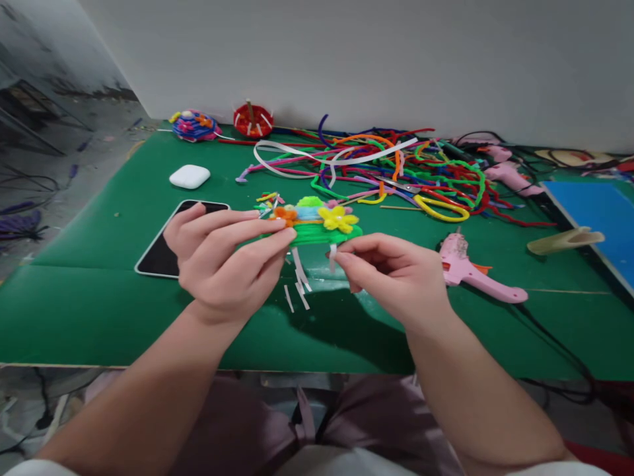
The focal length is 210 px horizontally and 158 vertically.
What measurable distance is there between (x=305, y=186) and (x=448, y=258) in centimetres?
27.0

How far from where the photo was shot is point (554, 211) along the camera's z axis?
0.40m

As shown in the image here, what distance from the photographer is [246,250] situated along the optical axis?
0.11 meters

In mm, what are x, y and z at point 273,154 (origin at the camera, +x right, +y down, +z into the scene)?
(-93, -235, 436)

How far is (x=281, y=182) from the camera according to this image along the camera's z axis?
371 millimetres

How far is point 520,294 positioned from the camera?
270 millimetres

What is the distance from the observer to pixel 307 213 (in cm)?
15.0

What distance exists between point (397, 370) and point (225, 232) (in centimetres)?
25.6

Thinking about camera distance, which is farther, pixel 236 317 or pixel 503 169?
pixel 503 169

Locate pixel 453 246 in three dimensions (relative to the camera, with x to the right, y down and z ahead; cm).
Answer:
(19.4, 1.7, 30.2)

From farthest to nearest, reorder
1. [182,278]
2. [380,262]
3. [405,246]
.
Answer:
[380,262] → [405,246] → [182,278]

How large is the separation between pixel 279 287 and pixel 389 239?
173mm

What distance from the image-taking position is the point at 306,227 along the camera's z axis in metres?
0.14

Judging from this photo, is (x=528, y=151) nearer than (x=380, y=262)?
No

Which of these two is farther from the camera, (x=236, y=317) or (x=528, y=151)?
(x=528, y=151)

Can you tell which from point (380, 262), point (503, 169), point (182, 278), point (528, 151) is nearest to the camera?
point (182, 278)

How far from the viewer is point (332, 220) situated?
142 millimetres

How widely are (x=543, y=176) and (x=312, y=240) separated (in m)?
0.61

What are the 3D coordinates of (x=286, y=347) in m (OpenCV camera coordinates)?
(-0.033, 0.157, 0.222)

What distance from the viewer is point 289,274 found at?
273mm

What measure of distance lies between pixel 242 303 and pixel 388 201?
0.33 metres

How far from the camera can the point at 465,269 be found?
283 millimetres

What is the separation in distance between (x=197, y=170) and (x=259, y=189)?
4.19 inches
